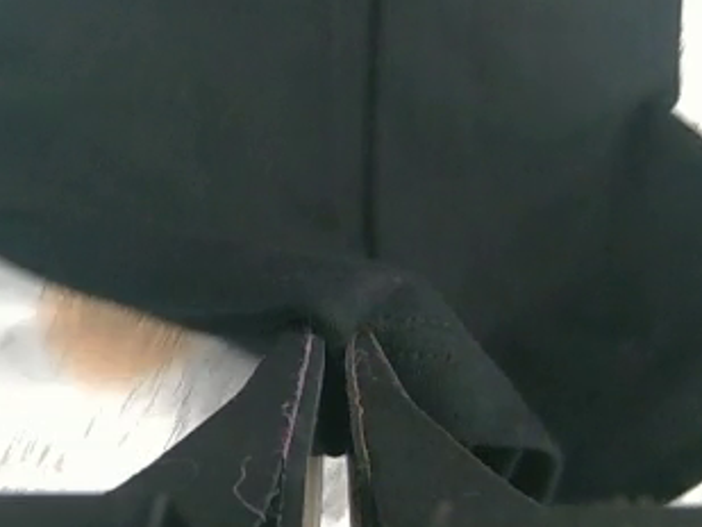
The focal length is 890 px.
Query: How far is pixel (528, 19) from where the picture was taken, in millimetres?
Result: 271 mm from the camera.
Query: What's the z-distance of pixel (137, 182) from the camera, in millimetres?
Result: About 211 mm from the camera.
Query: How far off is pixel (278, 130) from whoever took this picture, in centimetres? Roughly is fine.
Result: I'd estimate 23 cm.
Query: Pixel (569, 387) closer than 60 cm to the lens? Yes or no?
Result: yes
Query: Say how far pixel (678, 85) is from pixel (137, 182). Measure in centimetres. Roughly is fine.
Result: Looks like 20 cm.
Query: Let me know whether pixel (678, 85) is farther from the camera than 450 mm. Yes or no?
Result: no
